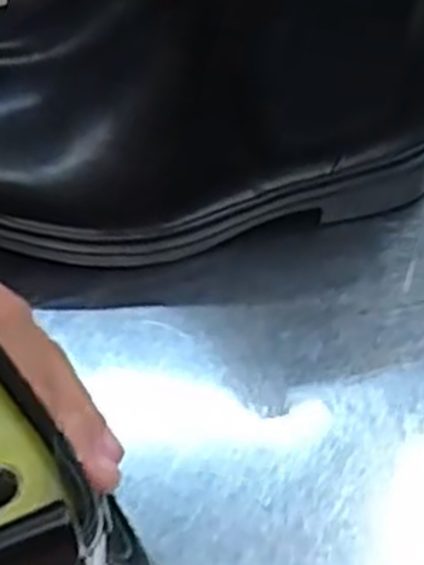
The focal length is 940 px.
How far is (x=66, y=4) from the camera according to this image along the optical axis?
1.614 ft

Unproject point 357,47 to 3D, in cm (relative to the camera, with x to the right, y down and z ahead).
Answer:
(6.8, -11.0, 43.7)

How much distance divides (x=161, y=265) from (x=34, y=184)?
69 mm

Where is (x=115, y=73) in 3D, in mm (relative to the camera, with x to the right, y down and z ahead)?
(-44, -99, 455)

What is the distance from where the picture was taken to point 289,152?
44.3 centimetres

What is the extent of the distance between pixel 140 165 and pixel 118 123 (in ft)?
0.070

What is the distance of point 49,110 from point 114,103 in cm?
3.4

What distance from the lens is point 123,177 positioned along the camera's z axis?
0.443 metres

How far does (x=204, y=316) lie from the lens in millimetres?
436

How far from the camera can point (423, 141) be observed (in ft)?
1.530

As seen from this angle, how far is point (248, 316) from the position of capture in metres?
0.436

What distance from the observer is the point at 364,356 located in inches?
16.46

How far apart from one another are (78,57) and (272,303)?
15.3 centimetres

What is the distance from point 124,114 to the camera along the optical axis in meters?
0.441

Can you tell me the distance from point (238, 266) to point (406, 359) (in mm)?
96

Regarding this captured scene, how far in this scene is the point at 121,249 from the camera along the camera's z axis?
449mm

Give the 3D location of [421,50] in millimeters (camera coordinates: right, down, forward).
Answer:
(99, -109, 435)

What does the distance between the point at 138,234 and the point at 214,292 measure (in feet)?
0.146
